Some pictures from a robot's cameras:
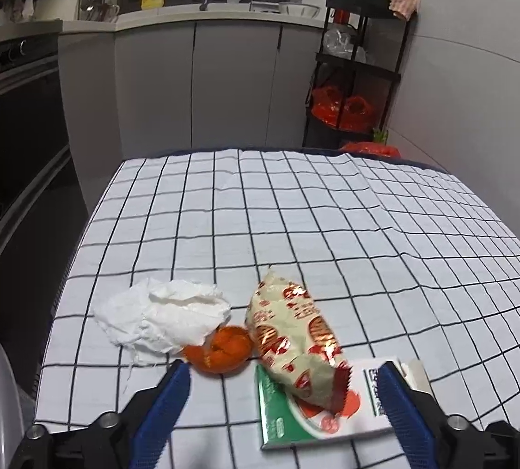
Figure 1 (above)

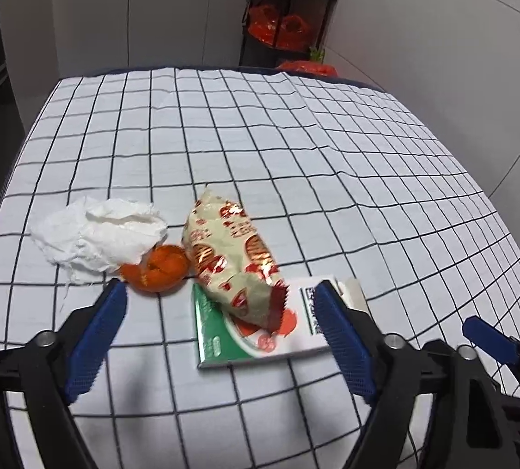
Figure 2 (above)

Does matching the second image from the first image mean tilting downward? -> yes
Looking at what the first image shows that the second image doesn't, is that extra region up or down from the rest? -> up
